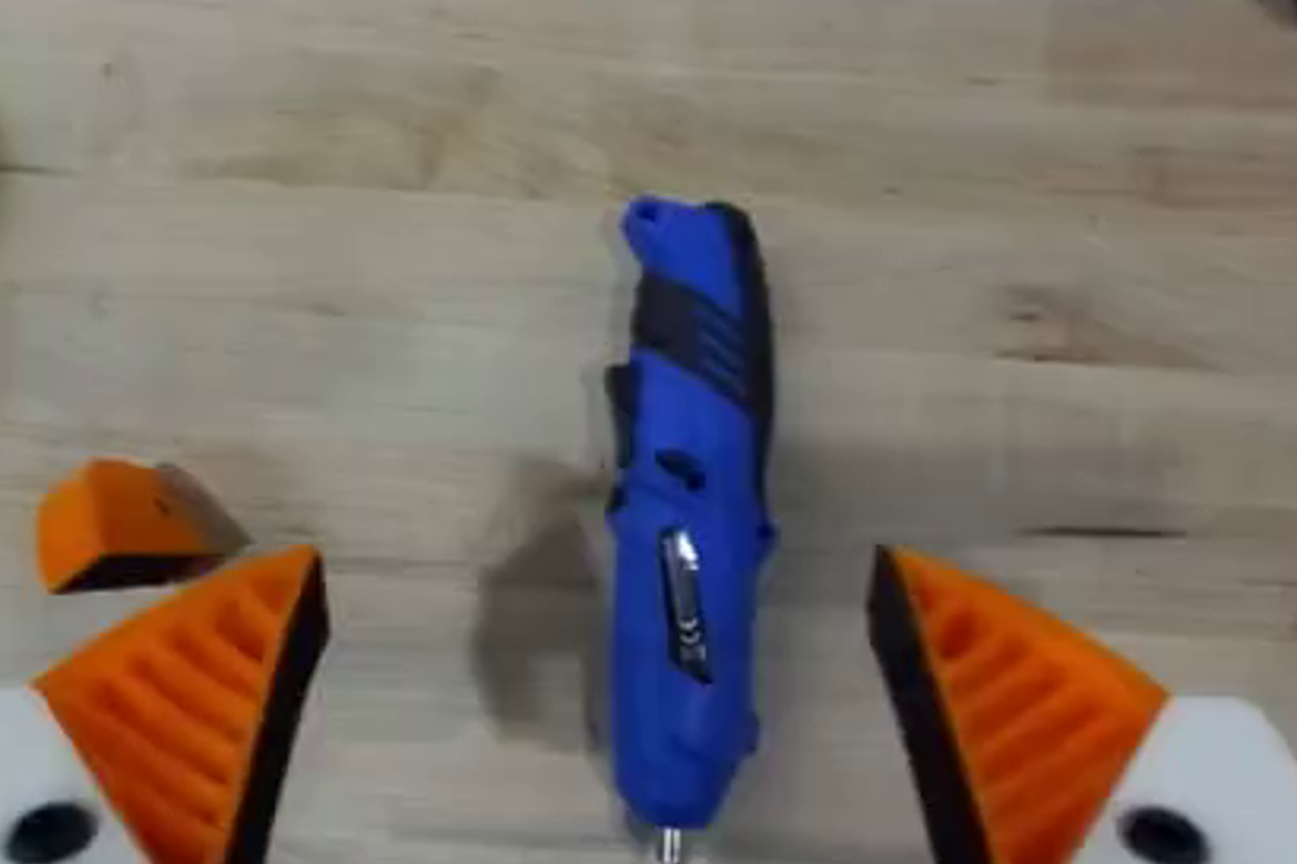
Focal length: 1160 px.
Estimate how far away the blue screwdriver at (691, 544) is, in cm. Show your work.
Real span ≈ 20.1 cm
Endpoints: (691, 207), (691, 830)
Span in the image = 830 - 207 = 623 px
Depth = focal length * real span / span in the image = 1160 * 20.1 / 623 = 37.4 cm
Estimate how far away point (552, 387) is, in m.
0.410
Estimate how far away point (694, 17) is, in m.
0.412
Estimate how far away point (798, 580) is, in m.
0.408
